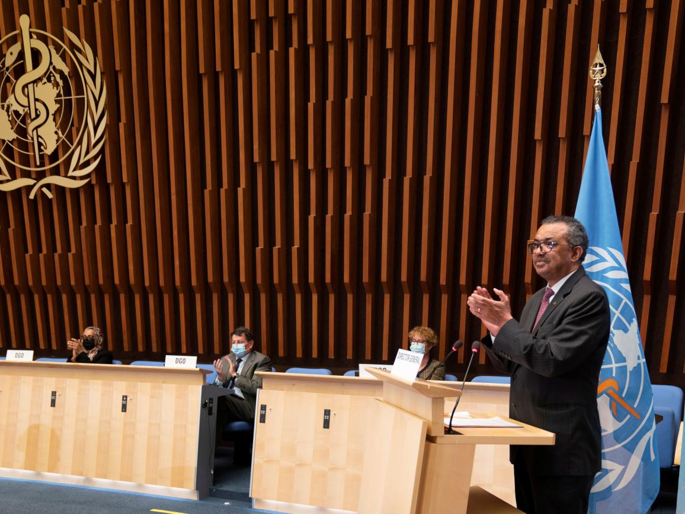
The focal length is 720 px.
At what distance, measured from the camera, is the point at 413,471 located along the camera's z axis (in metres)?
2.10

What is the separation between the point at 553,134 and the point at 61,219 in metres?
4.77

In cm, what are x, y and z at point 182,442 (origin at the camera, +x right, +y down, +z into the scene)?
(-108, 125, 483)

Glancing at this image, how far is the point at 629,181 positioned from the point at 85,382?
169 inches

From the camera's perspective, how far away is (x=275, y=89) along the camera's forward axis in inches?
252

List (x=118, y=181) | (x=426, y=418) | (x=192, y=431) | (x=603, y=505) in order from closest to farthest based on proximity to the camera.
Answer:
(x=426, y=418)
(x=603, y=505)
(x=192, y=431)
(x=118, y=181)

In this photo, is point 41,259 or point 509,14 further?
point 41,259

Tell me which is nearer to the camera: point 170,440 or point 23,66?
point 170,440

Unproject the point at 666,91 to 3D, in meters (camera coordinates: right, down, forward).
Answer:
(2.38, -1.22, 5.32)

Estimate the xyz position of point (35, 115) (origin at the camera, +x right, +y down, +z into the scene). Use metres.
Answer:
(-3.04, -1.40, 7.10)

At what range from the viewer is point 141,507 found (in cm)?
450

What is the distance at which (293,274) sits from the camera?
257 inches

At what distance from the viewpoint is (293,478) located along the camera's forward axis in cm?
454

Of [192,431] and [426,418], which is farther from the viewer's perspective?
[192,431]

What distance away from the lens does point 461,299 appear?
241 inches

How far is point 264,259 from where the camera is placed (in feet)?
21.6

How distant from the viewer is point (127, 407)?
16.5 feet

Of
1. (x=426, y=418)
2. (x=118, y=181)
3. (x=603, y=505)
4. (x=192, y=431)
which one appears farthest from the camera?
(x=118, y=181)

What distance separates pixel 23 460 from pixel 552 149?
4.72 m

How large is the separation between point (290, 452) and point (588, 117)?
332cm

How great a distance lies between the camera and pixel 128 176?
691 cm

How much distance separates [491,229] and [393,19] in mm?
1941

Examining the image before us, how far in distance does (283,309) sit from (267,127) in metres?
1.67
